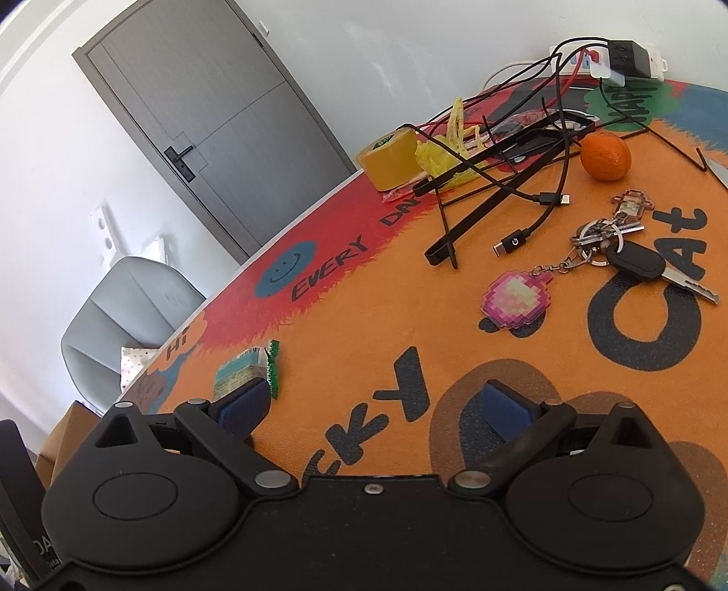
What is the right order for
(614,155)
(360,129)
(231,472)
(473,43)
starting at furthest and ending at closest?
(360,129), (473,43), (614,155), (231,472)

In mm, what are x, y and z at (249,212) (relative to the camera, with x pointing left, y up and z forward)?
(683, 480, 1737)

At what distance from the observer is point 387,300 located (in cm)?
25.0

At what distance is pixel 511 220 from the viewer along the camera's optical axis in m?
0.23

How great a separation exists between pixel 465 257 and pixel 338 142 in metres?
1.76

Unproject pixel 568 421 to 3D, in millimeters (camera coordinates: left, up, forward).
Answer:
(-51, -32, 75)

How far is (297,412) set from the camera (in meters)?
0.22

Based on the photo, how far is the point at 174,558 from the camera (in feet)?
0.10

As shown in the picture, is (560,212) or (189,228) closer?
(560,212)

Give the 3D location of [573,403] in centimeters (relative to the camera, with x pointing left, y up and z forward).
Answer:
(-9.0, -4.6, 12.9)

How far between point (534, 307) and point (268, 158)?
5.901 feet

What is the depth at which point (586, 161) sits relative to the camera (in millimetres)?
205

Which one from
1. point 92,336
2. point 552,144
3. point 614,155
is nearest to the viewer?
point 614,155

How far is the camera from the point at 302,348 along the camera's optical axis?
265mm

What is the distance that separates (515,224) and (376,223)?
0.16 metres

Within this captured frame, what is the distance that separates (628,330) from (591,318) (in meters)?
0.02

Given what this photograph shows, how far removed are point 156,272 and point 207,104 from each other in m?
1.13

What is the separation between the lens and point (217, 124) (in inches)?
57.56

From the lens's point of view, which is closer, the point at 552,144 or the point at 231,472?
the point at 231,472

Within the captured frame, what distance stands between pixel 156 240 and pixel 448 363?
183.0 cm

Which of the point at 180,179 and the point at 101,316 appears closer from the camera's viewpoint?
the point at 101,316

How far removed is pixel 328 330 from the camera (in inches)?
10.36

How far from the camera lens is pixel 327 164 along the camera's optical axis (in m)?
1.81
